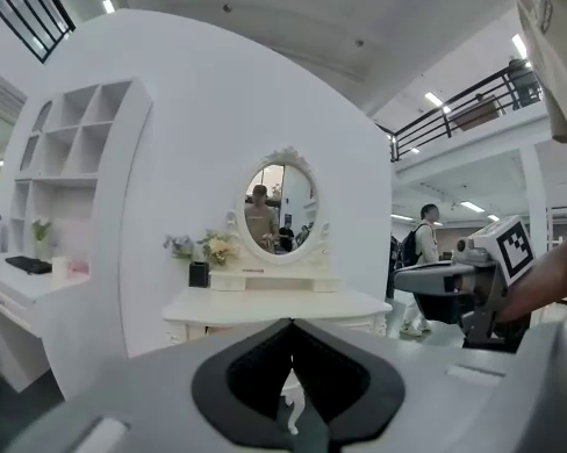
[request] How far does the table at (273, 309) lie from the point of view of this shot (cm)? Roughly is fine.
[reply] ~70 cm.
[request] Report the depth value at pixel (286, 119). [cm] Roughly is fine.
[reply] ~117 cm.
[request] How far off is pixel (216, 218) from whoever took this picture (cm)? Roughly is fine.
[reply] ~102 cm.
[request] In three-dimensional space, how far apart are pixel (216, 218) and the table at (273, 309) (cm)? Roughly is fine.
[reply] ~62 cm.
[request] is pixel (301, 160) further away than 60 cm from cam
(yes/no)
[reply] Yes.
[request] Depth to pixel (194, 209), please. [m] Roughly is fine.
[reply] ~1.00 m.
